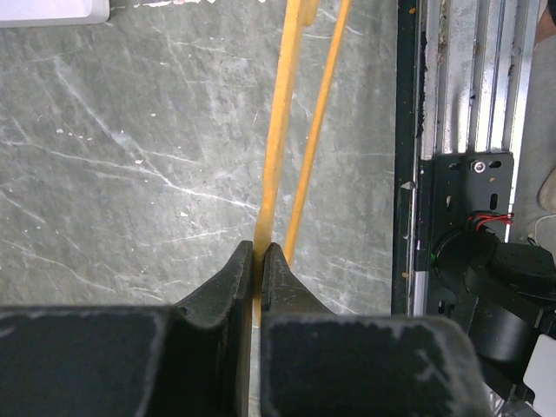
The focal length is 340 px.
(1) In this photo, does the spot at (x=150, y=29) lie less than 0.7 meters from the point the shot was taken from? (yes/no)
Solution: yes
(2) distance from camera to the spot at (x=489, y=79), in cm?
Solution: 29.2
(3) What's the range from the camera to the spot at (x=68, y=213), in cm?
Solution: 35.8
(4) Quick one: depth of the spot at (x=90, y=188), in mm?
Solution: 348
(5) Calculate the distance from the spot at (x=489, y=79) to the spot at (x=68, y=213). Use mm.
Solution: 428
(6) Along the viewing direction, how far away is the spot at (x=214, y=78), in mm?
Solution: 309
